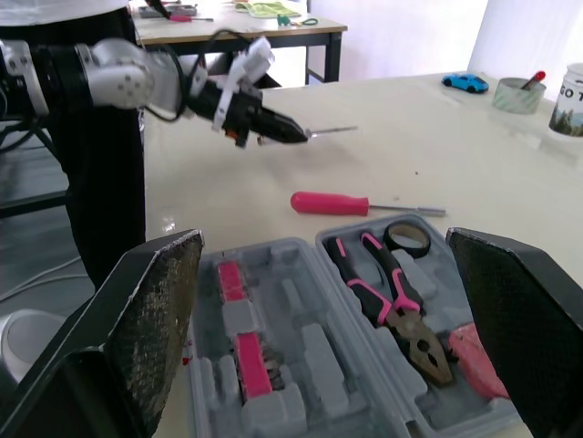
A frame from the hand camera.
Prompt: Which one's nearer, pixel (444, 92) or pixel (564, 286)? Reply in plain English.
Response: Of pixel (444, 92) and pixel (564, 286), the camera is closer to pixel (564, 286).

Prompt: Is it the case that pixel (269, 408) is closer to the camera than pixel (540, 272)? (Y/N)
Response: N

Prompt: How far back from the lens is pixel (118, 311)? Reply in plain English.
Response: The distance between the lens and pixel (118, 311) is 5.9 centimeters.

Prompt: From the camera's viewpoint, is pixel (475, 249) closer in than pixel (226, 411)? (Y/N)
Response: Y

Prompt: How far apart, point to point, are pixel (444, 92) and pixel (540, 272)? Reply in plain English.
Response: The distance of pixel (444, 92) from pixel (540, 272) is about 77.4 centimeters.

